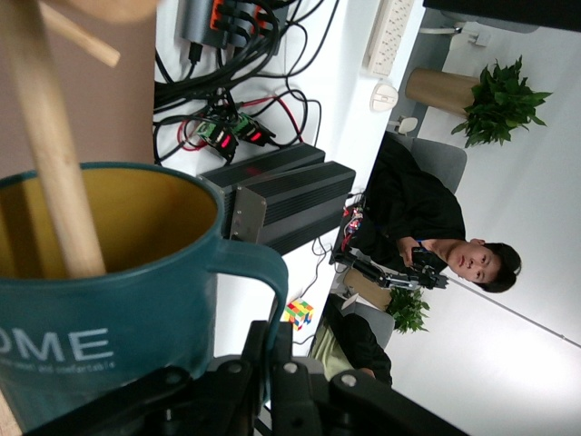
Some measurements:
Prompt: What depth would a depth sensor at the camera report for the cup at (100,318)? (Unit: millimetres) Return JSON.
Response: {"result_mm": 87}

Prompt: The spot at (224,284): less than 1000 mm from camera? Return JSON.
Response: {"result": true}

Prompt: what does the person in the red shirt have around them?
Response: The shirt is black, not red; there are potted plants nearby.

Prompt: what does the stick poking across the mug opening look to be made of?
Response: It looks like light-colored wood.

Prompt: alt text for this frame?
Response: Sideways wrist-camera view of a mug near the gripper, with cables and electronics on a white desk and a person in black behind it.

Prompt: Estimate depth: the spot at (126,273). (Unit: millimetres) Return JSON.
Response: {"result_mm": 86}

